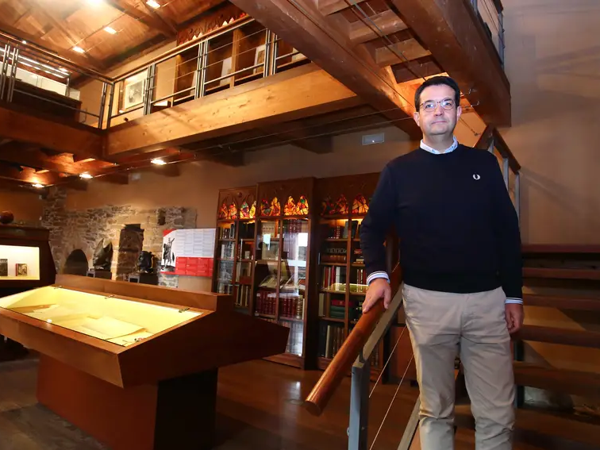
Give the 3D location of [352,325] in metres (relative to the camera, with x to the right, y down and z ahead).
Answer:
(0.62, 1.19, 4.68)

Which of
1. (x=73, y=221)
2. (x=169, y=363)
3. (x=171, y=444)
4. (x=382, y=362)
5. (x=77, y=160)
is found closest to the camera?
(x=169, y=363)

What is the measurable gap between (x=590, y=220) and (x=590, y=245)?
2.86ft

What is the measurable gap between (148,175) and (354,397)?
7.44 metres

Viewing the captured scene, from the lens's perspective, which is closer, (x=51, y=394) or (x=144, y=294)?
(x=144, y=294)

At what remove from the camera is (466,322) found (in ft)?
4.54

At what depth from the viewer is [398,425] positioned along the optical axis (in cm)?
314

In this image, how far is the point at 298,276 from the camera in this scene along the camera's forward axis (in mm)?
5185

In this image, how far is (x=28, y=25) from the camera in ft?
23.8

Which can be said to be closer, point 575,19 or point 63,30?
point 575,19

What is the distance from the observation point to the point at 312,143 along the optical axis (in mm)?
5455

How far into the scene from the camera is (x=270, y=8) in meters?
2.33

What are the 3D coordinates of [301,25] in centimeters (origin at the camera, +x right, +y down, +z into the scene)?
(1, -128, 253)

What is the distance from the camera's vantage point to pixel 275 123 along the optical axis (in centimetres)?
417

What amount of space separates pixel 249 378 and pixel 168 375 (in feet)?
8.38

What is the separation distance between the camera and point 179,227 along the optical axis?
6.94 metres

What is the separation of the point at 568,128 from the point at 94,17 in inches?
293

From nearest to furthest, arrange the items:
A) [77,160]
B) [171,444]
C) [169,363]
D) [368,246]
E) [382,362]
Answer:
[368,246] → [169,363] → [171,444] → [382,362] → [77,160]

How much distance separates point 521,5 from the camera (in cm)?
437

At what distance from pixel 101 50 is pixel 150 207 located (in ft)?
11.4

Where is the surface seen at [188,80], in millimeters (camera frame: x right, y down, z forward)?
(-2007, -2597, 7003)

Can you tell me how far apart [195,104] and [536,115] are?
379 cm
